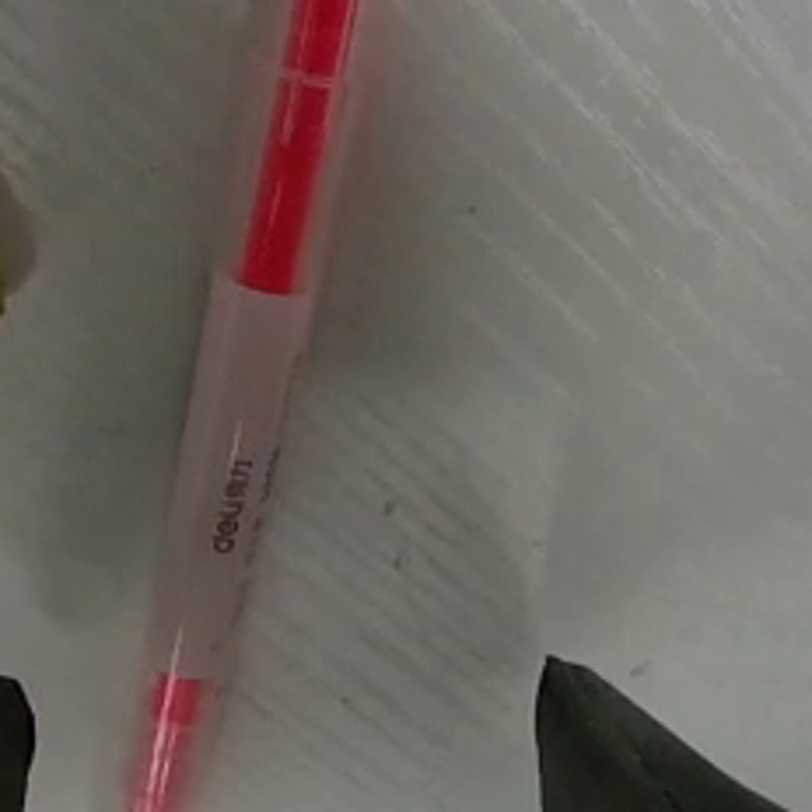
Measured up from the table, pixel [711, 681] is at 0 cm.
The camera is 12 cm above the table.
